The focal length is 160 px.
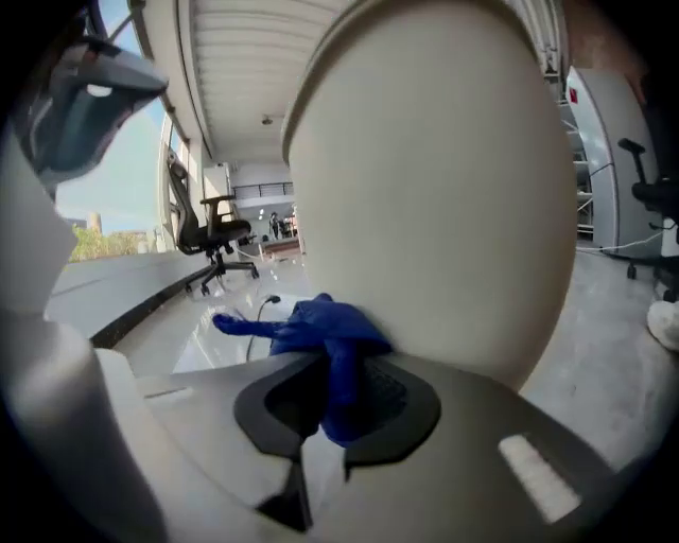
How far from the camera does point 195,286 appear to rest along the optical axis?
3.520 ft

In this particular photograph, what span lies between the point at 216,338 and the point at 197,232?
2.867ft

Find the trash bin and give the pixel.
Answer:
[434, 192]

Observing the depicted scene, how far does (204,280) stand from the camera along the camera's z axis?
2.843 ft

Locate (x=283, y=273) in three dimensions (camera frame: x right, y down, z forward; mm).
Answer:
(-459, 49, 1195)

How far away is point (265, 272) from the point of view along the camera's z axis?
4.310 ft

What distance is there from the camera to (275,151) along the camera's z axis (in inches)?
137.49

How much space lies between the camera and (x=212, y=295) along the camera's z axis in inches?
33.24

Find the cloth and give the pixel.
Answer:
[319,325]

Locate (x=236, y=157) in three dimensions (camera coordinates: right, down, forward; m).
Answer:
(-2.673, -2.731, 3.097)

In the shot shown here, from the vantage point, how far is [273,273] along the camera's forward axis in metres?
1.246

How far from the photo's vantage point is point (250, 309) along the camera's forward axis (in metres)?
0.595

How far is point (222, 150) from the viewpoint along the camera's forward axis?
281.8 cm
